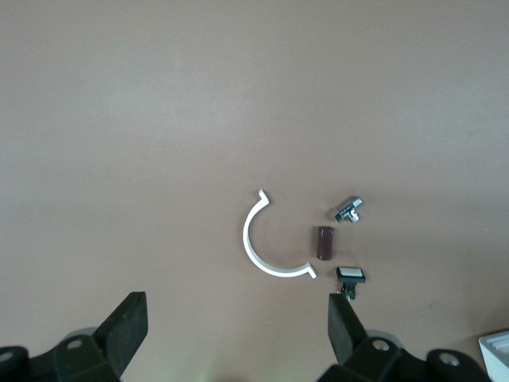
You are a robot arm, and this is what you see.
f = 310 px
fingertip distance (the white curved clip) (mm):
450
